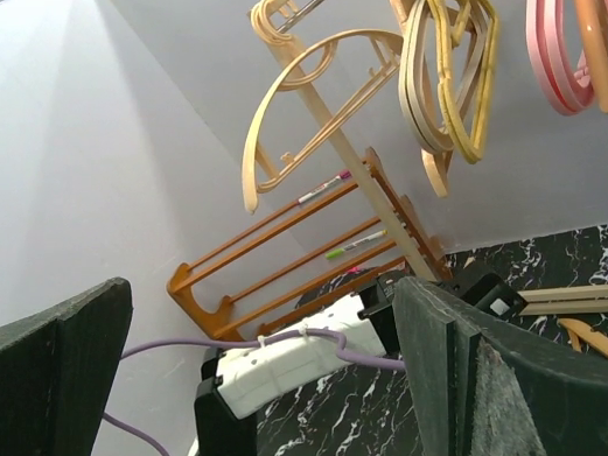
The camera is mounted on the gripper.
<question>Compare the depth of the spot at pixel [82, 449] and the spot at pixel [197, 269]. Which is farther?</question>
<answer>The spot at pixel [197, 269].</answer>
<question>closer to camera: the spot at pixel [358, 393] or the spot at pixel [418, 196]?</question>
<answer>The spot at pixel [358, 393].</answer>
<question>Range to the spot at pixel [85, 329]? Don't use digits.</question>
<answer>Eleven centimetres.</answer>
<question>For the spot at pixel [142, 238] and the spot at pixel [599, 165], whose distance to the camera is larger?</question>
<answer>The spot at pixel [142, 238].</answer>
